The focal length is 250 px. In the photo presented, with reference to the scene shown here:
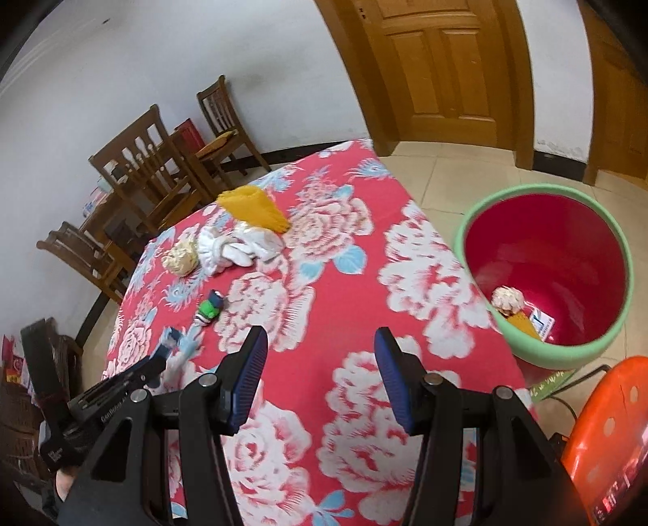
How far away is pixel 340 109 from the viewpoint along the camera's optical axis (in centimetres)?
131.0

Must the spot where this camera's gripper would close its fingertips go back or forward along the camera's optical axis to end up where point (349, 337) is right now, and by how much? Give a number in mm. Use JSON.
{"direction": "forward", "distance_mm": 68}

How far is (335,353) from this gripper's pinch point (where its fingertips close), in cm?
7.2

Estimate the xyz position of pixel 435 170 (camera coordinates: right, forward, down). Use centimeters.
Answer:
(61.1, 116.8, -52.6)

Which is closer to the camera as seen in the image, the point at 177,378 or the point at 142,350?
the point at 177,378

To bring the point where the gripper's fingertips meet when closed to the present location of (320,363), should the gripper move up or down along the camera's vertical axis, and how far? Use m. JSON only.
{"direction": "down", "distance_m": 0.041}

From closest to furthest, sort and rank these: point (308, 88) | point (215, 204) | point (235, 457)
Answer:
point (235, 457) < point (215, 204) < point (308, 88)

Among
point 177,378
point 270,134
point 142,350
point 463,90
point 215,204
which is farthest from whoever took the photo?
point 270,134

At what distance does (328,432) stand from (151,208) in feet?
4.260

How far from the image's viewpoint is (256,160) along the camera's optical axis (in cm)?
202.4

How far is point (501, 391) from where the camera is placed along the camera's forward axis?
6.2 cm

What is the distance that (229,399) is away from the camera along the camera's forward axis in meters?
0.070

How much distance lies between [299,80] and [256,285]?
153.5cm

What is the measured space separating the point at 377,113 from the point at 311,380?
147.7 cm

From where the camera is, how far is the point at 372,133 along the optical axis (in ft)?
4.372

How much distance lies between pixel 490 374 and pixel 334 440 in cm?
12.0

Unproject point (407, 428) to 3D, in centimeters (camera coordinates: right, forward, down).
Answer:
(2.7, 6.4, 5.1)

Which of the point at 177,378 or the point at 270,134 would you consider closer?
the point at 177,378

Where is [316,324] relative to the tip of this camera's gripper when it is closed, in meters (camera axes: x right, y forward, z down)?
(-0.006, 0.088, 0.013)

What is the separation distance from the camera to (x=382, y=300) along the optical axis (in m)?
0.208

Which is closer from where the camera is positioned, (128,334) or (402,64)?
(128,334)

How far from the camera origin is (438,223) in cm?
95.2

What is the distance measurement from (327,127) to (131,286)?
149.4 cm

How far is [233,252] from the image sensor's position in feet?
0.950

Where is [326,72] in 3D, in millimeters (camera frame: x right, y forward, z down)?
(25, 1115, -1137)

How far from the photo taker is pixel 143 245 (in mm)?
1261

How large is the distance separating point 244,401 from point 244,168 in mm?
2400
